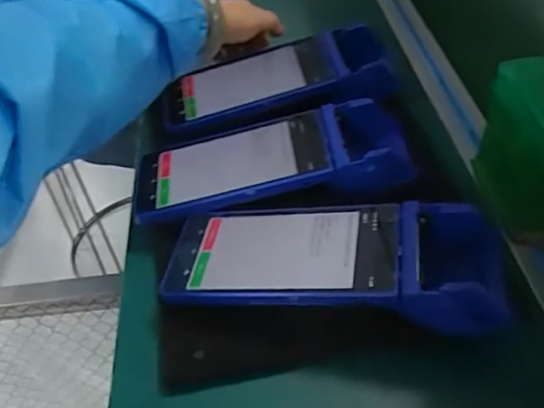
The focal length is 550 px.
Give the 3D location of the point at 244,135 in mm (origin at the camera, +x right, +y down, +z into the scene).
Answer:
(-24, -59, 472)

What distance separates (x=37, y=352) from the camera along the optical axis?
589mm

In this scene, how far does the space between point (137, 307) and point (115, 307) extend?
0.528 feet

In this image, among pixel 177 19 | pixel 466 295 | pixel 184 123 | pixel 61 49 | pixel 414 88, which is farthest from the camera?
pixel 414 88

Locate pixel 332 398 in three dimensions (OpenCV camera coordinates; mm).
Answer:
(39, 127, 361)

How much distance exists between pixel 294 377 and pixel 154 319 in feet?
0.338

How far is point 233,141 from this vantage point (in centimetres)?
47.6

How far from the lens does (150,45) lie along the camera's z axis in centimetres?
44.8

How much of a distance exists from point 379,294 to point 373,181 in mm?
110

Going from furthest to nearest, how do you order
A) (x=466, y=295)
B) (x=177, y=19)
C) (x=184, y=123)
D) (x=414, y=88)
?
(x=414, y=88) > (x=184, y=123) > (x=177, y=19) > (x=466, y=295)

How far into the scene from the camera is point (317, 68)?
586 mm

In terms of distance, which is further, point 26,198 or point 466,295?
point 26,198

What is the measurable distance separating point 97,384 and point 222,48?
40.5cm

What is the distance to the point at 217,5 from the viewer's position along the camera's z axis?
522 mm

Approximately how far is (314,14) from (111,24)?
1.784 ft

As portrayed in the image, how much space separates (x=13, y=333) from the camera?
1.825ft

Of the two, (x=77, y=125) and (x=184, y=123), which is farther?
(x=184, y=123)

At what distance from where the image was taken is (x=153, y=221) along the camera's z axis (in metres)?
0.436

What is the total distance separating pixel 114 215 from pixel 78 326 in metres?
0.781

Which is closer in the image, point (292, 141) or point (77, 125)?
point (77, 125)

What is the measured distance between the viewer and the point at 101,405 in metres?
0.695

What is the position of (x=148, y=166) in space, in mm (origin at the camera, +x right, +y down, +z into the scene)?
(-104, -32, 470)

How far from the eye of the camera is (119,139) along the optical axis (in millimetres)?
962
